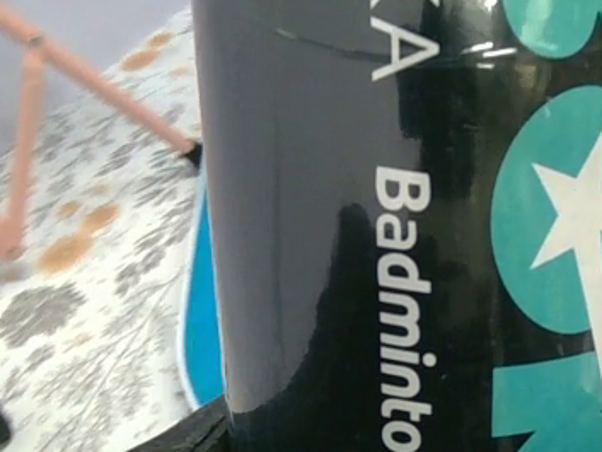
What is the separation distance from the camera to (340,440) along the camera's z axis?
88 mm

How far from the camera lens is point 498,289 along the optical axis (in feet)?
0.261

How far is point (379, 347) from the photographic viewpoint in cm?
8.4

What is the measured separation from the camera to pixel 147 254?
0.554 m

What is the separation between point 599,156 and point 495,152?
13mm

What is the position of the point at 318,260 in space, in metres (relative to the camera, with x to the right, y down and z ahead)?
(0.002, 0.004, 0.086)

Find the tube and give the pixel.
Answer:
(430,299)

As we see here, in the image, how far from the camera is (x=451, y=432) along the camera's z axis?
0.083 m

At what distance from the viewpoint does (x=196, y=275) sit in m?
0.492

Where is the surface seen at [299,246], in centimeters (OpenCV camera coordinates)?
(0.0, 0.2, 8.7)

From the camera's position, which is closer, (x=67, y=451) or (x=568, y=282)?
(x=568, y=282)

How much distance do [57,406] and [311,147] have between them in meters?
0.426

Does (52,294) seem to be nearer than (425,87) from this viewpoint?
No

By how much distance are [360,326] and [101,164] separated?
2.023 feet

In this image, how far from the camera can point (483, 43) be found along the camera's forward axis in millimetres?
76

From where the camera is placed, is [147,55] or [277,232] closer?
[277,232]

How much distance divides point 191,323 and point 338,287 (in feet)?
1.251

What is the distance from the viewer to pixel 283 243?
88 millimetres
